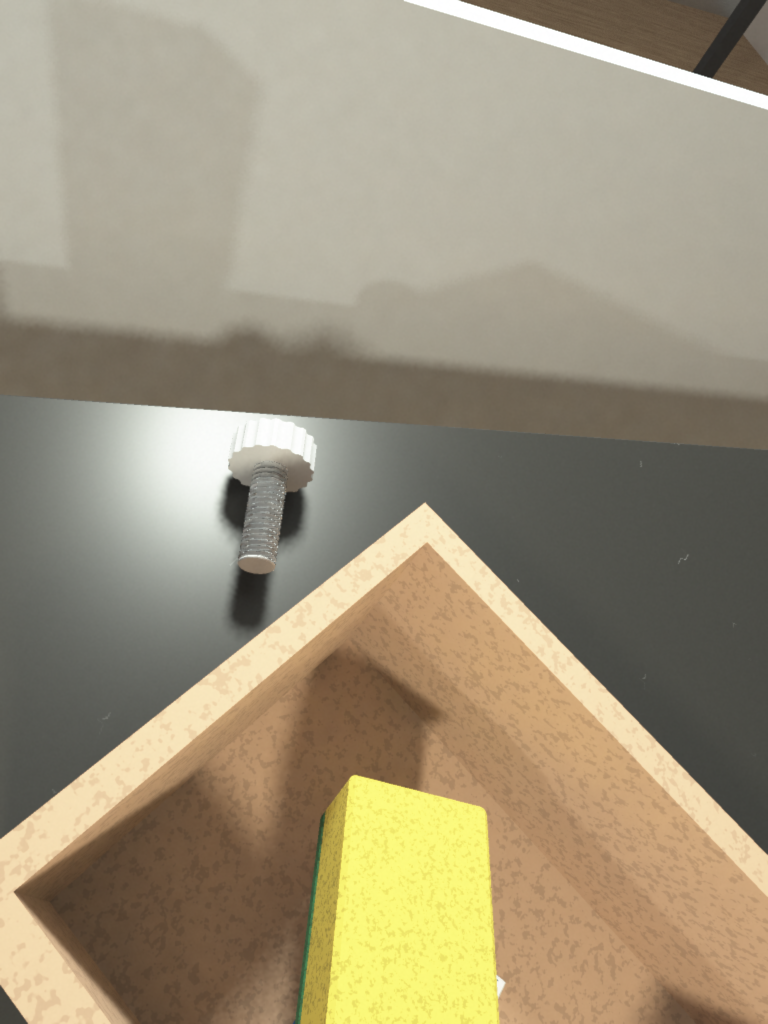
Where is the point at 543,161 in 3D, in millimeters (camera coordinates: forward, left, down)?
(521, -120, -264)

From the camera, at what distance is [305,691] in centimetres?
35.3

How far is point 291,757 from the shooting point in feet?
1.10

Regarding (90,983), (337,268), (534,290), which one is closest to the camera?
(90,983)

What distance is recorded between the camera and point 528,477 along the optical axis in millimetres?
478

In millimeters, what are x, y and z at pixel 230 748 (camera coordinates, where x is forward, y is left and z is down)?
(328, 73, 112)

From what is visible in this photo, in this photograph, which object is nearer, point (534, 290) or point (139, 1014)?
point (139, 1014)

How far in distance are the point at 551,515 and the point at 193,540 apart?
23.6 cm

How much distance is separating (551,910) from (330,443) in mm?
283

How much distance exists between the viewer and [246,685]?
0.748ft

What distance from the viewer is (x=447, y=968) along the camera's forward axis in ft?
0.76

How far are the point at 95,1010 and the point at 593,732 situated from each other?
0.18 meters

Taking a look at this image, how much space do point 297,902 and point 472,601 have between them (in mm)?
157

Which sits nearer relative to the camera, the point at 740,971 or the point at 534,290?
the point at 740,971

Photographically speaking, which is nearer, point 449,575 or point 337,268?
point 449,575

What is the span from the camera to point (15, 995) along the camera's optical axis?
173 millimetres

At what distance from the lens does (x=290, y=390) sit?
2.343 feet

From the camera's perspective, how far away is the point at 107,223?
0.51 meters

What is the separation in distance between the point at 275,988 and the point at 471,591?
0.607 feet

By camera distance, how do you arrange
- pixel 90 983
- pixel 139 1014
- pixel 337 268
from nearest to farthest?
pixel 90 983 → pixel 139 1014 → pixel 337 268

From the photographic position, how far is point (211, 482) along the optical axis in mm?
398

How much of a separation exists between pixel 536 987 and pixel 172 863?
0.18m

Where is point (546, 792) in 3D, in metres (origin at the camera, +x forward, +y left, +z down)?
(0.317, -0.074, 0.128)
